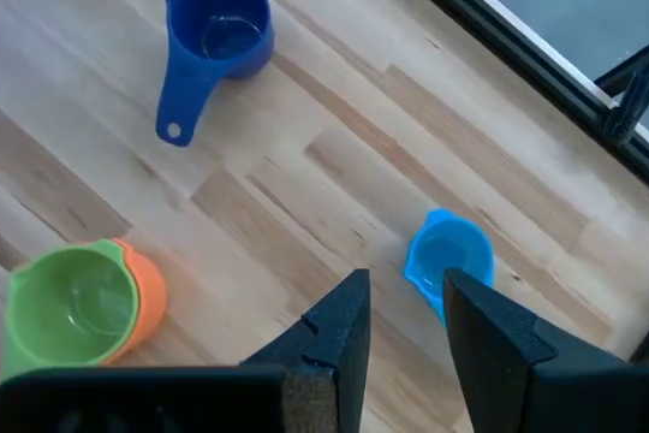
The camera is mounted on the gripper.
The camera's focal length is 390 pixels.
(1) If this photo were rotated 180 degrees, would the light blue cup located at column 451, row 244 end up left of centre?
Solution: yes
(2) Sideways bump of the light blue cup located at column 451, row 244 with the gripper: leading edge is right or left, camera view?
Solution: right
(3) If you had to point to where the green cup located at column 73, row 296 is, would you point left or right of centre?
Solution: left
